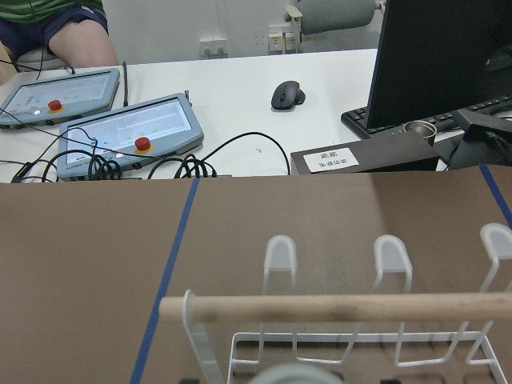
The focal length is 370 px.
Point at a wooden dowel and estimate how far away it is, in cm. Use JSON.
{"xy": [418, 307], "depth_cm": 18.4}
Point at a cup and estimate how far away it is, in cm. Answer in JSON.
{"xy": [424, 128], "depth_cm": 68.9}
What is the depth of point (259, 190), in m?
0.515
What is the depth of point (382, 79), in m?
0.488
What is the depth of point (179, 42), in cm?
234.2
